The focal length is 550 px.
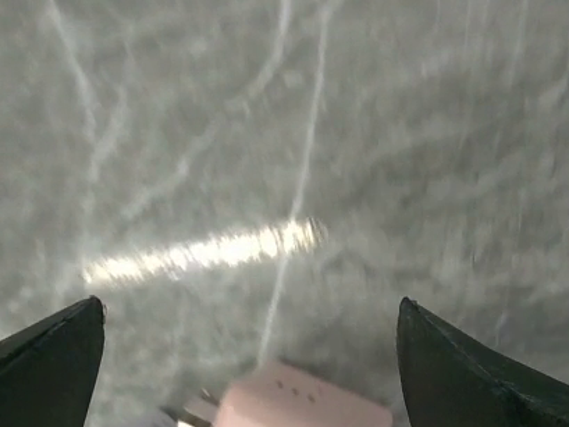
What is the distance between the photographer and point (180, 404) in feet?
0.820

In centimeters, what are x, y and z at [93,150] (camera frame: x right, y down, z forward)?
(-9.6, -3.1, 27.4)

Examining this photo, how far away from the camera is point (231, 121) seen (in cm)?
25.6

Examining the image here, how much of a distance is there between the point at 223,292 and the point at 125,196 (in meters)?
0.069

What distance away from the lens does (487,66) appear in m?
0.228

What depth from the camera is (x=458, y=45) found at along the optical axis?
0.761 feet

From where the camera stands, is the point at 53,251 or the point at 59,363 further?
the point at 53,251

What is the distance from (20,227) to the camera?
11.13 inches

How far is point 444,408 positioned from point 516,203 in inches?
5.29

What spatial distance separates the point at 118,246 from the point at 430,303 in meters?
0.149

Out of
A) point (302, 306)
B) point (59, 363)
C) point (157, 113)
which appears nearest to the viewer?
point (59, 363)

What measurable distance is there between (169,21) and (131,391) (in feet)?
0.592

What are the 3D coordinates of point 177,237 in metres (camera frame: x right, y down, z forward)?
(-0.051, 0.011, 0.258)

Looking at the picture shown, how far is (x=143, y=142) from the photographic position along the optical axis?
10.52 inches

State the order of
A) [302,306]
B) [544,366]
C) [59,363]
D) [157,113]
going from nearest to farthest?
[59,363] → [544,366] → [302,306] → [157,113]

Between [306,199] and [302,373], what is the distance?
0.246 ft

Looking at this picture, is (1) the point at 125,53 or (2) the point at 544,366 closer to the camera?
(2) the point at 544,366

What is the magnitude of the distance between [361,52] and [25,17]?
0.183m

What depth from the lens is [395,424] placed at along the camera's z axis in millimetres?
224

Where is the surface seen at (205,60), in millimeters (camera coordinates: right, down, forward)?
(-38, -72, 263)

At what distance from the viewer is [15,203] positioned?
0.285m

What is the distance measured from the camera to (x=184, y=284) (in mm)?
255

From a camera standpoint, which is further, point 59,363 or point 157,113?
point 157,113
